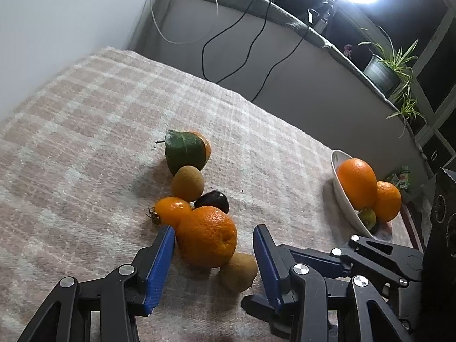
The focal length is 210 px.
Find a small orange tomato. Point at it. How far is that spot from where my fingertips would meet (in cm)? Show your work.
Where the fingertips would meet: at (214, 230), depth ≈ 13.1 cm
Small orange tomato: at (172, 210), depth ≈ 13.2 cm
Ahead = object depth - fingertip depth = 13.2 - 13.1 = 0.1 cm
Right of the fingertips ≈ -2.8 cm
Down from the fingertips ≈ -1.3 cm
Distance = √(ahead² + right² + down²) = √(0.1² + (-2.8)² + (-1.3)²) = 3.1 cm
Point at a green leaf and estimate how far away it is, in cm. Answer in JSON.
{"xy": [185, 152], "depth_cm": 15.4}
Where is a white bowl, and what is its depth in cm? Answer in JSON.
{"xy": [344, 201], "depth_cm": 23.5}
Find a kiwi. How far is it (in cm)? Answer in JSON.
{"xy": [238, 272], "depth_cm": 12.3}
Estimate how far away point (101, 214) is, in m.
0.125
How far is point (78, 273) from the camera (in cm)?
9.4
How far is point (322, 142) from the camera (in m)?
0.705
